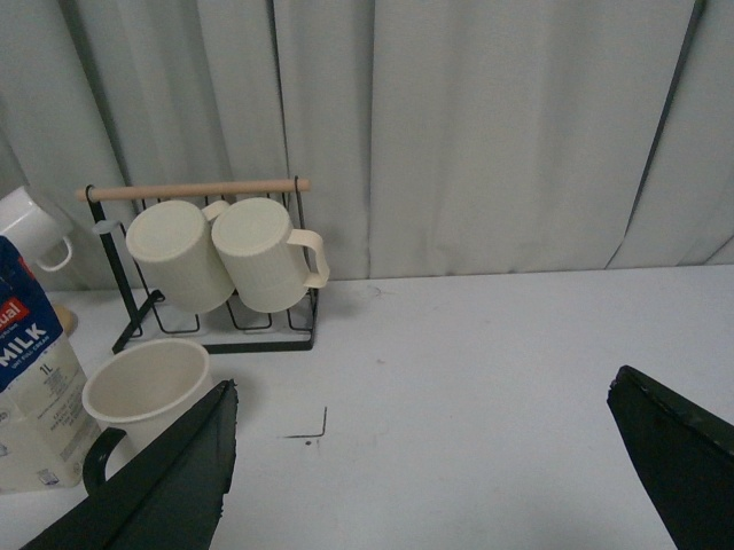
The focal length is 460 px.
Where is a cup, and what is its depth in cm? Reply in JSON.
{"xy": [143, 395], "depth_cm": 40.4}
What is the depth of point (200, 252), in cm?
43.0
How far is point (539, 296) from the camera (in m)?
0.61
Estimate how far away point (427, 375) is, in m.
0.48
